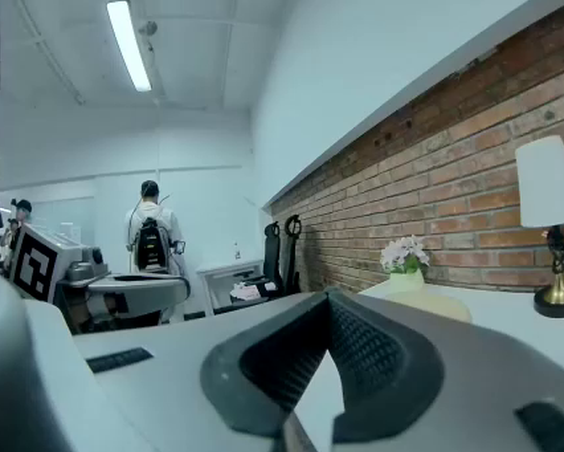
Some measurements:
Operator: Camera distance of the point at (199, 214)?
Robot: 282 cm
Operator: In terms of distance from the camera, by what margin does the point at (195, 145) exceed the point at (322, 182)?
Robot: 157 cm
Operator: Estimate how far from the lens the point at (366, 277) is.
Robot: 103 cm
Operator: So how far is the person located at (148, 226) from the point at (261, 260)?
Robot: 131 cm
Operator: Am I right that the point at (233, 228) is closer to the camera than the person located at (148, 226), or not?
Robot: no
